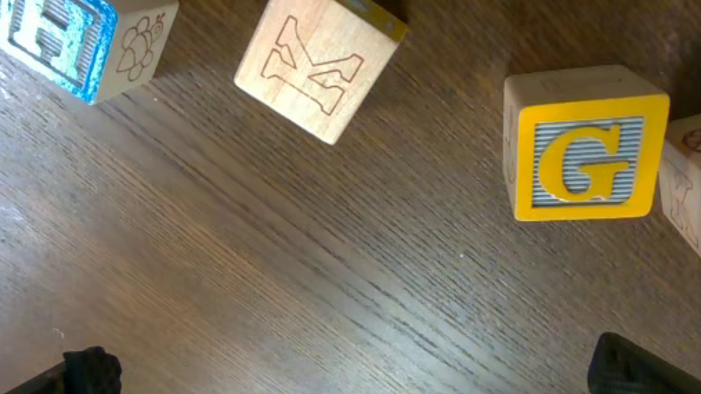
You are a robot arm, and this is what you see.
Is the surface at column 653, row 55 or the surface at column 487, row 311 the nearer one? Answer in a sentence.
Of the surface at column 653, row 55 and the surface at column 487, row 311, the camera is closer to the surface at column 653, row 55.
In this picture, how far from the camera is the worktop seen at column 311, row 279? Answer in a sentence.
From the viewpoint of this photo, the worktop seen at column 311, row 279 is 175 mm away.
What's the distance to the surface at column 223, row 8 from the camera position? Answer in a sentence.
The estimated depth of the surface at column 223, row 8 from the camera is 135 mm.
